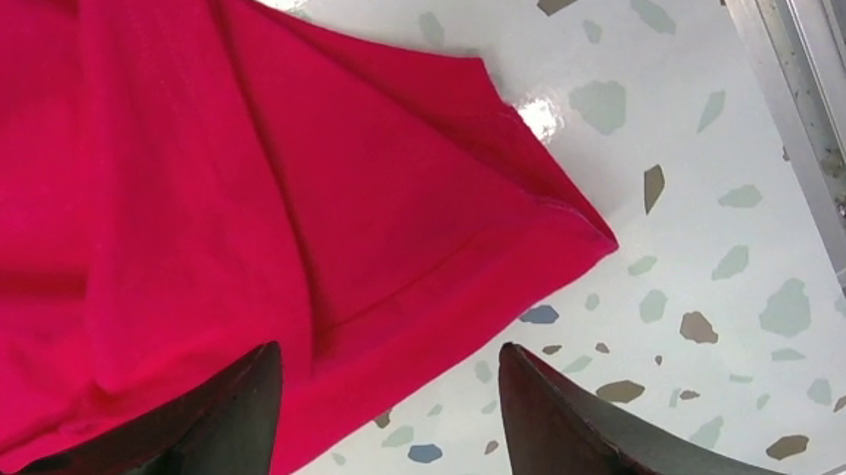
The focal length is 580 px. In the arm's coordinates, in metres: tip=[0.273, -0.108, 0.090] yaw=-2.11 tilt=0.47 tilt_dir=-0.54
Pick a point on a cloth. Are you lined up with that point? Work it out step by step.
Cloth: pixel (174, 175)
Spot straight below the gripper: (391, 255)
Error right in the image ≈ -0.076 m
Error up in the image ≈ 0.031 m
Image right, in the arm's axes = (cos(yaw), sin(yaw)) = (cos(-2.11), sin(-2.11)) = (-0.513, -0.858)
Image up, in the arm's axes = (-sin(yaw), cos(yaw)) = (0.858, -0.513)
Move = error right · image right + error up · image up = -0.076 · (-0.513, -0.858) + 0.031 · (0.858, -0.513) = (0.066, 0.049) m
Target = tip + move = (0.273, -0.108) + (0.066, 0.049) = (0.339, -0.059) m
Length of the move = √(0.066² + 0.049²) = 0.082 m
Lined up (within 0.02 m)? 0.082 ≥ 0.02, so no
